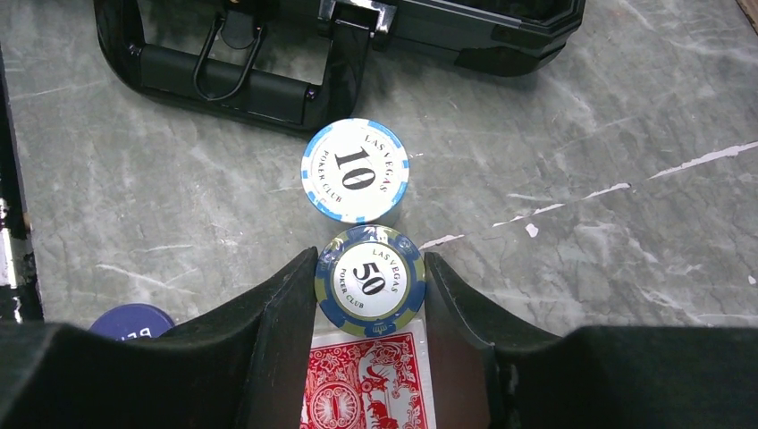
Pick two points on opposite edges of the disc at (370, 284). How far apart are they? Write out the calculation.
Actual size: about 3.9 cm
Edges: (370, 225), (370, 336)
Size in the image = 336 - 225 = 111 px
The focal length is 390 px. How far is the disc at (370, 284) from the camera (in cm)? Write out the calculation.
Distance = focal length * actual size / size in the image = 390 * 3.9 / 111 = 13.7 cm
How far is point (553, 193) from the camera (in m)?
0.212
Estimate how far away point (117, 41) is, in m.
0.193
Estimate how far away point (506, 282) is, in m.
0.204
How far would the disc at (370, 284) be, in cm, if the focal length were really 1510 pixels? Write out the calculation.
Distance = focal length * actual size / size in the image = 1510 * 3.9 / 111 = 53.1 cm
